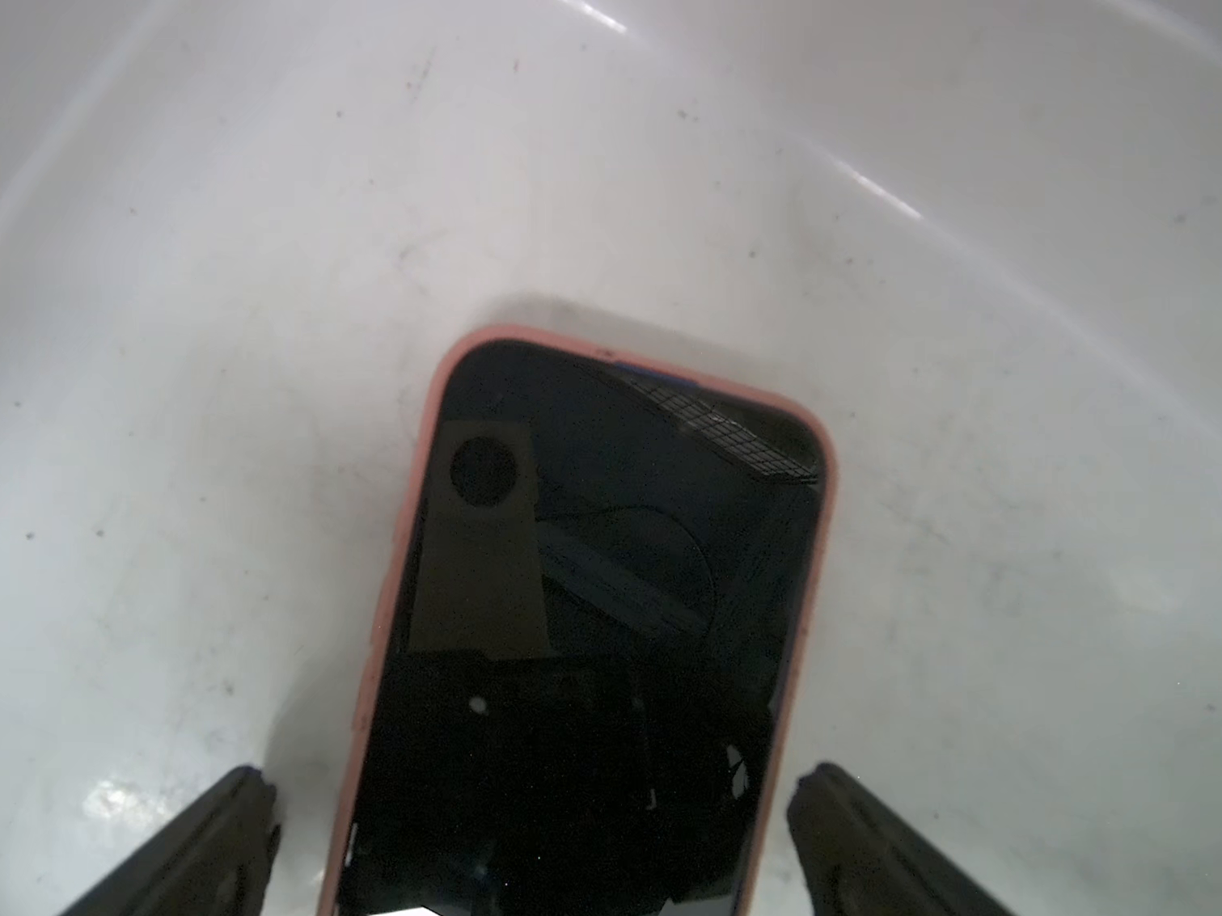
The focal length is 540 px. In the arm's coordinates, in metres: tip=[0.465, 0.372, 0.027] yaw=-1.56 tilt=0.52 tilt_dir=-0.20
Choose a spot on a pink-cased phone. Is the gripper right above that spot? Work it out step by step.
Pink-cased phone: pixel (501, 331)
Where the gripper would land: (539, 783)
Offset right in the picture ≈ -0.008 m
Offset up in the picture ≈ 0.076 m
Picture right, in the arm's axes = (cos(yaw), sin(yaw)) = (cos(-1.56), sin(-1.56)) = (0.011, -1.000)
Picture up, in the arm's axes = (-sin(yaw), cos(yaw)) = (1.000, 0.011)
Move = offset right · picture right + offset up · picture up = -0.008 · (0.011, -1.000) + 0.076 · (1.000, 0.011) = (0.076, 0.009) m
Target = tip + move = (0.465, 0.372) + (0.076, 0.009) = (0.541, 0.381) m
Distance to move = √(0.076² + 0.009²) = 0.077 m
Lined up (within 0.02 m)? 0.077 ≥ 0.02, so no
